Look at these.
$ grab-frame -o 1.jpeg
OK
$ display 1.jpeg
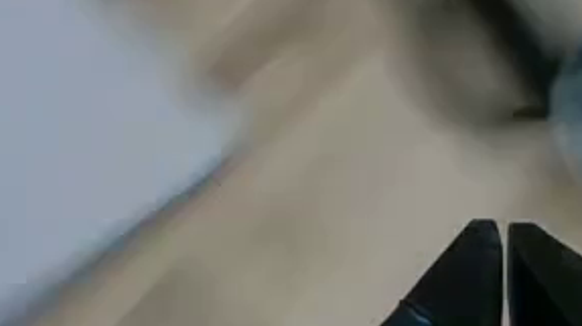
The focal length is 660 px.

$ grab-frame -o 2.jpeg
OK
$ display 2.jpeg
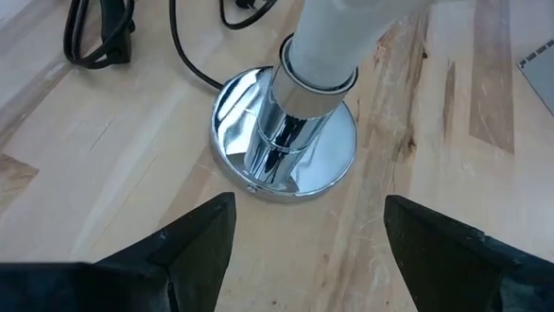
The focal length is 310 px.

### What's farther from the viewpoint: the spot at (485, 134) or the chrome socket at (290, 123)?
spot at (485, 134)

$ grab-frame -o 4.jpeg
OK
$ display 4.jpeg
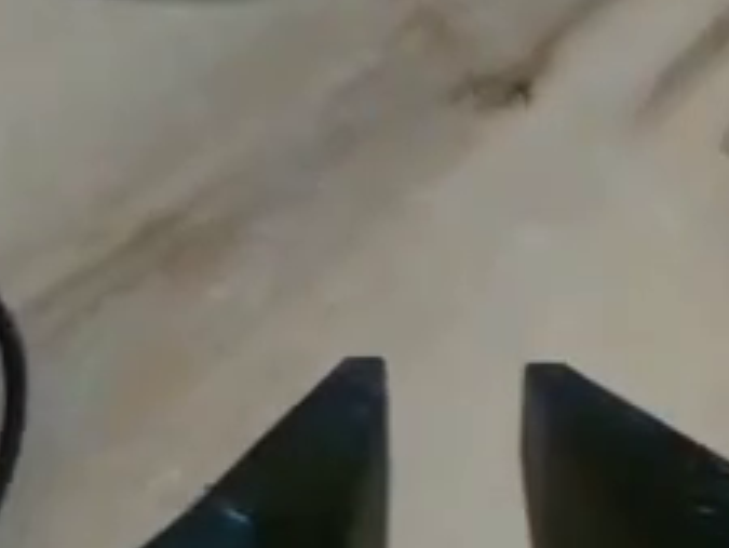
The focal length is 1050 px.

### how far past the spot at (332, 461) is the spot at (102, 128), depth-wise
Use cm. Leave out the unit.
17.4

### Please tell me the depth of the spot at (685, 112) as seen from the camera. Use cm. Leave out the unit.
30.8

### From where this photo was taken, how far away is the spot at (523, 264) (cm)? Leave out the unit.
26.5

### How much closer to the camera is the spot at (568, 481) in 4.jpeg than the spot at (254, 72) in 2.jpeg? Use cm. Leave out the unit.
13.7

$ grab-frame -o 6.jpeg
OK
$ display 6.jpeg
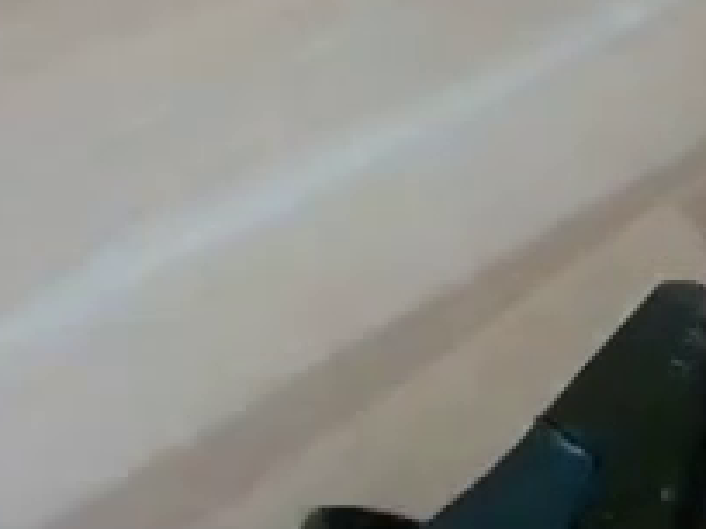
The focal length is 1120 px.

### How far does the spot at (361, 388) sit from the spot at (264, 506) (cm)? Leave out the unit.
3.0

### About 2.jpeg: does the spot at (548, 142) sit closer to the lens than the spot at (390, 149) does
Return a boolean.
false

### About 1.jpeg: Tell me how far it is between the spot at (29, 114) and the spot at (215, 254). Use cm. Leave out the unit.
6.8

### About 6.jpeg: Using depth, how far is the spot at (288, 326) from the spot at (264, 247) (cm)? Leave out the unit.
1.8

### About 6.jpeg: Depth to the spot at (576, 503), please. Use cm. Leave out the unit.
6.4

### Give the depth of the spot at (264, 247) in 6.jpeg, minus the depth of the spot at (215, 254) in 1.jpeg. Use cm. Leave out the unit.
3.8

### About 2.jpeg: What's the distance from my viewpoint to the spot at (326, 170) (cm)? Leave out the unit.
19.5

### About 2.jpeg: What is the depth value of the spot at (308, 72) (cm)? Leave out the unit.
13.0

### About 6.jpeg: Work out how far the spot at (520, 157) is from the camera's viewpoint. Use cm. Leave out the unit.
27.3

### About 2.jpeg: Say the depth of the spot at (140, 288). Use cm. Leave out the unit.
5.0

